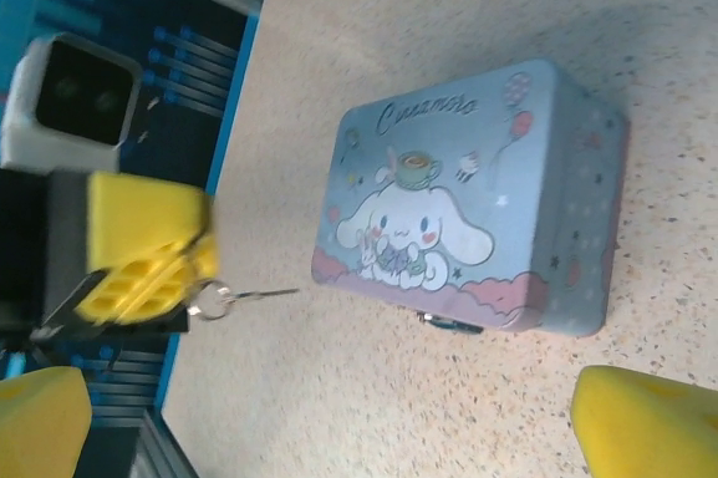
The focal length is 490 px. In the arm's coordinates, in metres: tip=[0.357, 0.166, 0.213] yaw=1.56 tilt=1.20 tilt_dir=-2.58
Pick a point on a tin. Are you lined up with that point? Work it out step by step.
Tin: at (469, 218)
Where the gripper would land if it went straight down: right of the image
Error right in the image ≈ -0.058 m
Error up in the image ≈ 0.091 m
Image right, in the arm's axes = (cos(yaw), sin(yaw)) = (cos(1.56), sin(1.56)) = (0.011, 1.000)
Image up, in the arm's axes = (-sin(yaw), cos(yaw)) = (-1.000, 0.011)
Move = error right × image right + error up × image up = -0.058 × (0.011, 1.000) + 0.091 × (-1.000, 0.011) = (-0.092, -0.057) m
Goal = tip + move = (0.357, 0.166) + (-0.092, -0.057) = (0.265, 0.109) m
Length of the move = √((-0.092)² + (-0.057)²) = 0.108 m
Lined up (within 0.02 m)? 0.108 ≥ 0.02, so no
